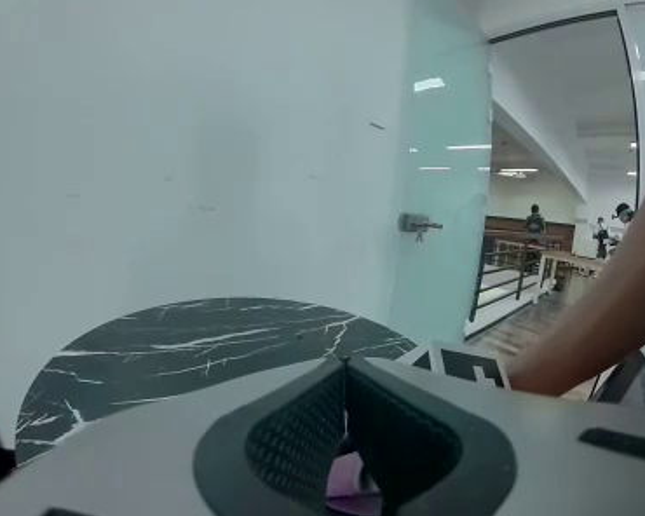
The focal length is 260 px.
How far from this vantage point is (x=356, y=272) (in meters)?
1.095

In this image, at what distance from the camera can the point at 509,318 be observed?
8.682 ft

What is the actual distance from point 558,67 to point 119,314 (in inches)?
143.67

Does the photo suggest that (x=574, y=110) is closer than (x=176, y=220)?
No

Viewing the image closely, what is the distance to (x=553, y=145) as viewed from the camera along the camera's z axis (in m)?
2.556

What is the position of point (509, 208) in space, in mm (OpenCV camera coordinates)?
(3052, -770, 3645)

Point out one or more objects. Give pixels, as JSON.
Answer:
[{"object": "glass door", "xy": [452, 194]}]

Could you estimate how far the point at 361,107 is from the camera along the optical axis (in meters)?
0.949

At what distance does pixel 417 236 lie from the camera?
976 millimetres

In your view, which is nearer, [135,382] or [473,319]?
[135,382]

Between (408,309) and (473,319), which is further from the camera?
(473,319)

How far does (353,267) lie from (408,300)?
39.0cm

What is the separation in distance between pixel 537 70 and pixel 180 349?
3.465 meters

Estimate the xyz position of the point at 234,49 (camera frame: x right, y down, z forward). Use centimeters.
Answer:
(-29.5, -65.9, 68.0)

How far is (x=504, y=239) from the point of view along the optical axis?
3272mm

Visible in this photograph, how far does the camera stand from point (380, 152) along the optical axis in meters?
1.038

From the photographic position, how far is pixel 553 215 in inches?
128.52

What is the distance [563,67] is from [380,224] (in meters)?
2.694
